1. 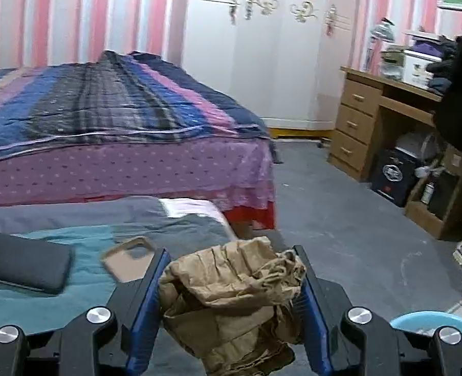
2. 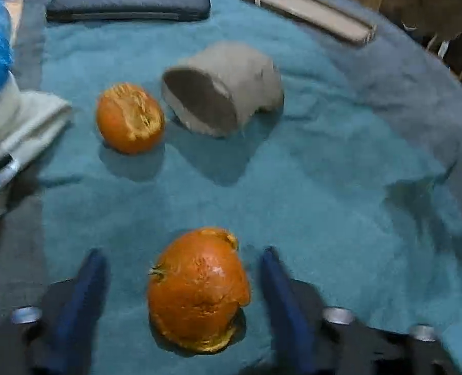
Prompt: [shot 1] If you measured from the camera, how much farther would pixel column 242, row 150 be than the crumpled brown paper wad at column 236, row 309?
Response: 94.0 cm

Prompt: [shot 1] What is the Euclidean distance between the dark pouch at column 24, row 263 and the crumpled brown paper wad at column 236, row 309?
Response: 37.4 cm

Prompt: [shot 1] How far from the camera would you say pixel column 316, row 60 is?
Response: 251.3 cm

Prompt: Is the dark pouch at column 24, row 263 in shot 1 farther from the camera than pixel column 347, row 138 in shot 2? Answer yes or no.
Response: Yes

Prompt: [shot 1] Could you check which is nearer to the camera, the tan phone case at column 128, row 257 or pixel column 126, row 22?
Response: The tan phone case at column 128, row 257

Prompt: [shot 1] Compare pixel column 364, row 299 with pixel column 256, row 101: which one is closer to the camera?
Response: Pixel column 364, row 299

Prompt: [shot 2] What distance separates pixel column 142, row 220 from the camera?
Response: 12.9 cm

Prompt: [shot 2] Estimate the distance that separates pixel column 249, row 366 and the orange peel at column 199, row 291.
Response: 3.5 cm

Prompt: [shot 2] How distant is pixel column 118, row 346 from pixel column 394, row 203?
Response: 14.6 cm

